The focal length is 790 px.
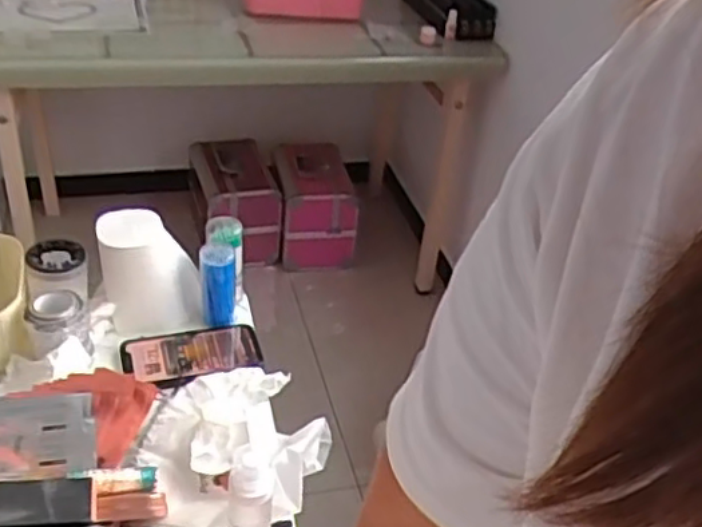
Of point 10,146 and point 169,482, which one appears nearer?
point 169,482

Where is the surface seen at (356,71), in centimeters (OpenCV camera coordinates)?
(1.2, -42.9, 176.0)

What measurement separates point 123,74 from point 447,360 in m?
1.375

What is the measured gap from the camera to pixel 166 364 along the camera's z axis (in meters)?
0.869

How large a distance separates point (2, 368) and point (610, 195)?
2.455 ft

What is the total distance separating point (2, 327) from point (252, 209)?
136.8 cm

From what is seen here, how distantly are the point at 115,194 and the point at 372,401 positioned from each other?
1.202 metres

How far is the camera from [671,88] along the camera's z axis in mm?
228

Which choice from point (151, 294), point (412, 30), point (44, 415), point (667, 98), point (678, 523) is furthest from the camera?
point (412, 30)

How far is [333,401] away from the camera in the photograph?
75.71 inches

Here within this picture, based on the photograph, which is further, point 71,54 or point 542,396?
point 71,54

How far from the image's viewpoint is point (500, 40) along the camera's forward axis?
1.834 metres

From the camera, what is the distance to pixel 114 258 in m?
0.850

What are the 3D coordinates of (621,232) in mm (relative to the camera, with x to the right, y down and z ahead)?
(80, -9, 233)

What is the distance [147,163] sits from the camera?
2445mm

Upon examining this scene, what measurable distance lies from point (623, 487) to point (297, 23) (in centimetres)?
169.4

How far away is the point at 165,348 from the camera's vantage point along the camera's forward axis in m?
0.882

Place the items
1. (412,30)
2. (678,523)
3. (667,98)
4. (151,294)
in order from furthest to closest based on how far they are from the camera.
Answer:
(412,30) → (151,294) → (667,98) → (678,523)

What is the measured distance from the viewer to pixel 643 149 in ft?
0.752

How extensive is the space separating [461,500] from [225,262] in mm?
598

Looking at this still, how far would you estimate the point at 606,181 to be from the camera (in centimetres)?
24.0

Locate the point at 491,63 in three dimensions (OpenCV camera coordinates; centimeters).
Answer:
(31.5, -44.9, 176.7)

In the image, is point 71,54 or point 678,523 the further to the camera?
point 71,54
